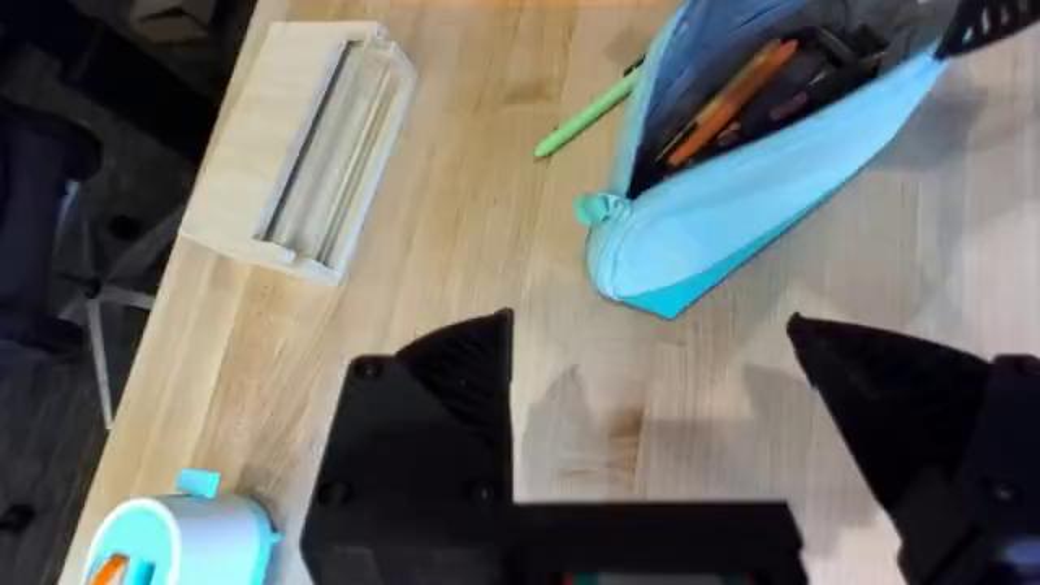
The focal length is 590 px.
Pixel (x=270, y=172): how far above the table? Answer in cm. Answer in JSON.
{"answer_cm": 6.3}
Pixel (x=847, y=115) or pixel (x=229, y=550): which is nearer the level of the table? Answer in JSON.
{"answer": "pixel (x=229, y=550)"}
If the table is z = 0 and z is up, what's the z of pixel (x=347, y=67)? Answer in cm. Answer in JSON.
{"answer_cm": 4.9}
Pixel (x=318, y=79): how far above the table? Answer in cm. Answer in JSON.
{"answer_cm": 6.2}
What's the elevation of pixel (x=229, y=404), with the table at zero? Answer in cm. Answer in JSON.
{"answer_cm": 0.0}
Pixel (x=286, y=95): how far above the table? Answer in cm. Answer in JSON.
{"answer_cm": 6.2}
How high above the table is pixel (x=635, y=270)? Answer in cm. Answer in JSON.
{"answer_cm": 5.3}
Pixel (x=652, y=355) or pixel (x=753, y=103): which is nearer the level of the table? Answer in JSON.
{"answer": "pixel (x=652, y=355)"}
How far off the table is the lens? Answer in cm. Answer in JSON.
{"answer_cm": 36.8}
